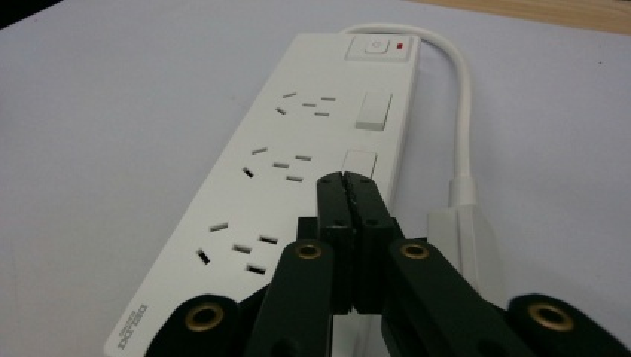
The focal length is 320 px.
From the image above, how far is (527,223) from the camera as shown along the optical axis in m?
0.142

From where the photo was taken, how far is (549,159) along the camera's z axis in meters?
0.162

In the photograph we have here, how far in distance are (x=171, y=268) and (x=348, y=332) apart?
77 millimetres

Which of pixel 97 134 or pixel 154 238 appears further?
pixel 97 134

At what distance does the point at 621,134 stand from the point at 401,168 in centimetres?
11.4

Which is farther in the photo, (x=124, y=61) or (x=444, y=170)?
(x=124, y=61)

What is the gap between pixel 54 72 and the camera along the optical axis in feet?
0.989

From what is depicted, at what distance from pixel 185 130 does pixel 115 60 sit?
149 mm

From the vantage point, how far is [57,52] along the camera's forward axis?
1.074 feet

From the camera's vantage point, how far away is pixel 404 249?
2.79 inches

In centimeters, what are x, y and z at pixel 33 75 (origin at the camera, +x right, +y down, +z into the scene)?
(-26.5, -9.7, 30.3)

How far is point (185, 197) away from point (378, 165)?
0.108m

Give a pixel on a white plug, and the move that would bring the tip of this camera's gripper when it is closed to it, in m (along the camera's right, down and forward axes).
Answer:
[465,234], offset (0.040, 0.012, -0.007)

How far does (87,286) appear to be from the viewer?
0.154 metres

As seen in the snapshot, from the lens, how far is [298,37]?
0.224 metres

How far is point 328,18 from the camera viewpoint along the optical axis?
289 millimetres

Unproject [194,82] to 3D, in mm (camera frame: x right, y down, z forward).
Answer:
(-95, -75, 254)

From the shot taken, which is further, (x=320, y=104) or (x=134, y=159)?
(x=134, y=159)
